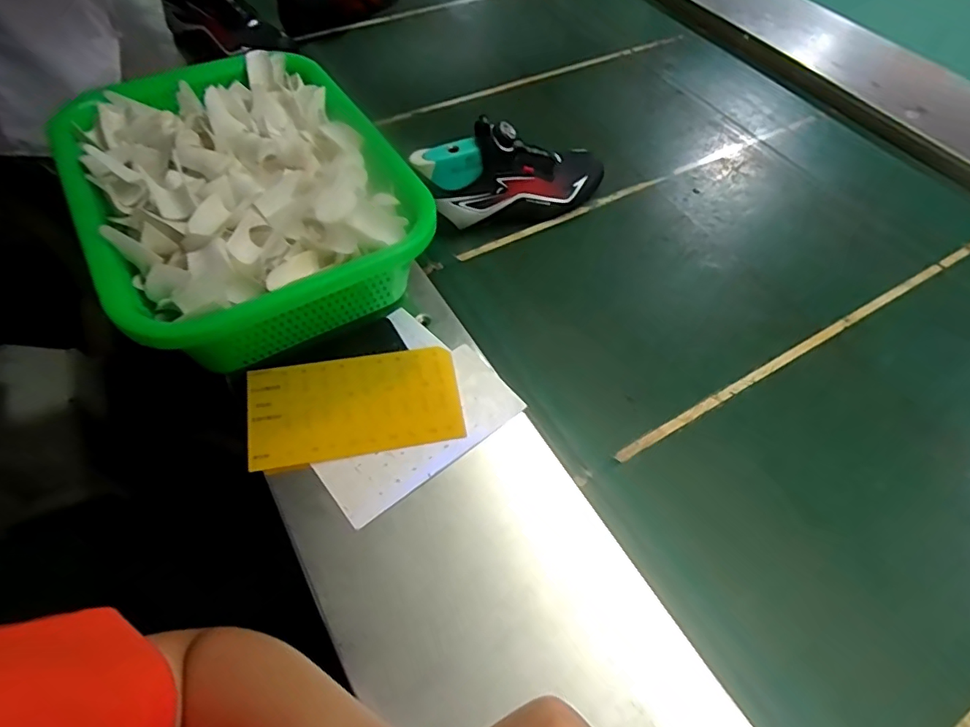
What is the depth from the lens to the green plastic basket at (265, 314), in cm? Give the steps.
Opposite edges: (100, 305), (432, 194)
Real size across the view ≈ 38.0 cm
Size in the image = √((432 − 100)² + (305 − 194)²) = 350 px
Focal length ≈ 540 px
Depth = focal length × real size ÷ size in the image = 540 × 38.0 ÷ 350 = 58.6 cm
